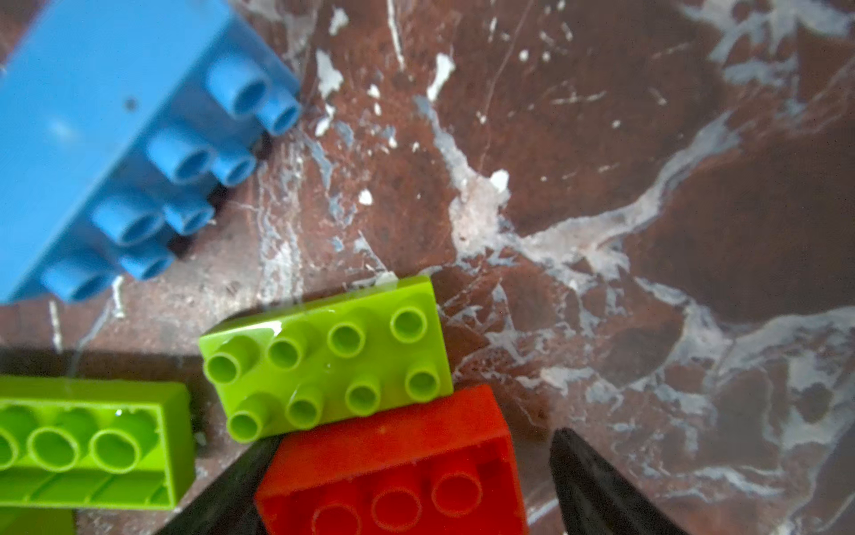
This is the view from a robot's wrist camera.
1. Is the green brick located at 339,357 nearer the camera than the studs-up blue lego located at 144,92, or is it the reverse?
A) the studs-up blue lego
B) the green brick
A) the studs-up blue lego
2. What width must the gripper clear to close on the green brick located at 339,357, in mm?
32 millimeters
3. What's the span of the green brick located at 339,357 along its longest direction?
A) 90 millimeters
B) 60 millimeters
B) 60 millimeters
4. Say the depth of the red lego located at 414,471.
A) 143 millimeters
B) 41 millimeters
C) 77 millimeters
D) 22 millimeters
C) 77 millimeters
